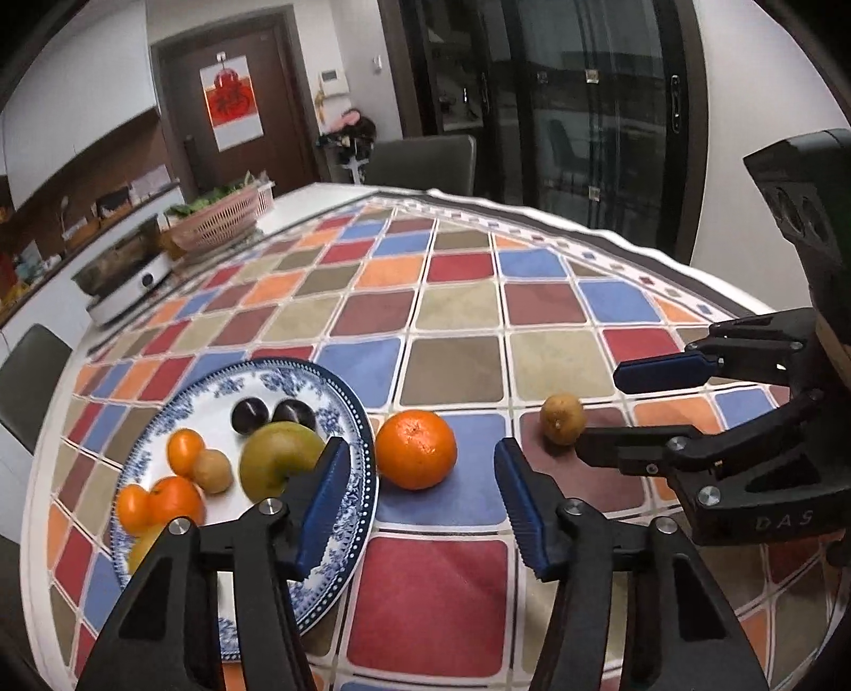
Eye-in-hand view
How much is the width of the orange @ (415, 445)? In metres, please.
about 0.038 m
How far off is the small brown fruit @ (562, 416) from whoever took this picture? In metres, please.
about 0.154 m
If you measured straight from the blue-and-white plate @ (202, 409) to the orange @ (415, 445) with a ruler, what would you get? In metres, please.
about 0.186 m
